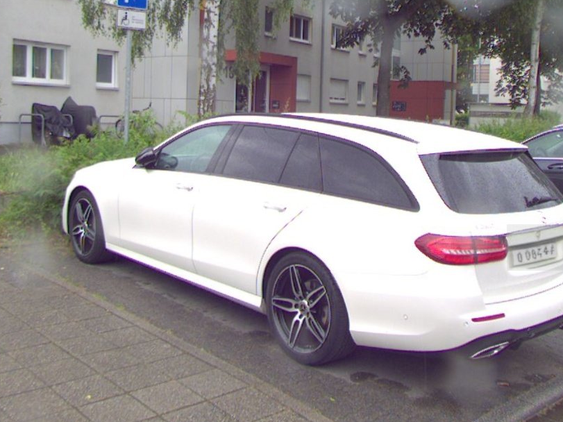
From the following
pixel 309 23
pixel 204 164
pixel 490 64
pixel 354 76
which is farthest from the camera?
pixel 490 64

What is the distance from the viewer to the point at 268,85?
2515cm

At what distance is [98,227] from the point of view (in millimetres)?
6269

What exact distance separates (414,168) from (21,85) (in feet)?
57.1

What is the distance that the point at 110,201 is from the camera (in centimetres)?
608

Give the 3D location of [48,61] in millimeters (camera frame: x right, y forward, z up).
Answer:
(-6898, 19889, 4266)

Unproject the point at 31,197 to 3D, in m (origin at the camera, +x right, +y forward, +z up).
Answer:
(-2.68, 7.33, 0.14)

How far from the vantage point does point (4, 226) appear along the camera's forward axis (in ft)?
23.5

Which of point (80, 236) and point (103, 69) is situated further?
point (103, 69)

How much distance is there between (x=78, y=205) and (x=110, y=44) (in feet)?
53.2

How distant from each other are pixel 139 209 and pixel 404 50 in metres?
38.2

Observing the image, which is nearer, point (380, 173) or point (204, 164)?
point (380, 173)

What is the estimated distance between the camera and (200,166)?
5211 millimetres

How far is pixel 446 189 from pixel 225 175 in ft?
5.63

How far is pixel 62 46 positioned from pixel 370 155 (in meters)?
18.1

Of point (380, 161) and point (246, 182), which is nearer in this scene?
point (380, 161)

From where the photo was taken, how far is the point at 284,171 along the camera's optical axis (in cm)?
458

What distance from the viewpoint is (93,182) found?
628 centimetres

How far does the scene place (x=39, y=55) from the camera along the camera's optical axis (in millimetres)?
20063

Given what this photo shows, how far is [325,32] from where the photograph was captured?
109 ft

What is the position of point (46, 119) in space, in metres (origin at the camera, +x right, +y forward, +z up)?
(-6.48, 18.59, 2.42)

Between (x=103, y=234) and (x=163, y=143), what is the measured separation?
1.08 meters

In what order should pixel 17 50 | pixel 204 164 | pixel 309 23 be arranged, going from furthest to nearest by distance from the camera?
pixel 309 23, pixel 17 50, pixel 204 164
